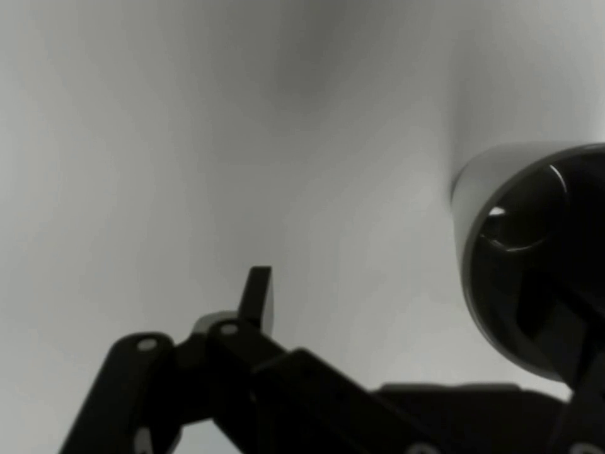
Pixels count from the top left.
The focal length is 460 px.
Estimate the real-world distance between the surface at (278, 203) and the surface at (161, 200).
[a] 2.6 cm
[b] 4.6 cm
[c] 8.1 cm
c
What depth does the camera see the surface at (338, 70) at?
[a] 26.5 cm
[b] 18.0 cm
a
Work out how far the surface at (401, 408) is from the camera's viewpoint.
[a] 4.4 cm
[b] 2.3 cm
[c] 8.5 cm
c
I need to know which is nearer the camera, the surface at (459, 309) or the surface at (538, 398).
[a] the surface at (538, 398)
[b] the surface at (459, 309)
a
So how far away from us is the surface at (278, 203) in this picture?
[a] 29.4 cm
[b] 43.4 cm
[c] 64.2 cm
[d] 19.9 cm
a
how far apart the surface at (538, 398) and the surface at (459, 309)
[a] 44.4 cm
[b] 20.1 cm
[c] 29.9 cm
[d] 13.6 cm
b
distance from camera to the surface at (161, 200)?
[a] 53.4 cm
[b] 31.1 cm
b
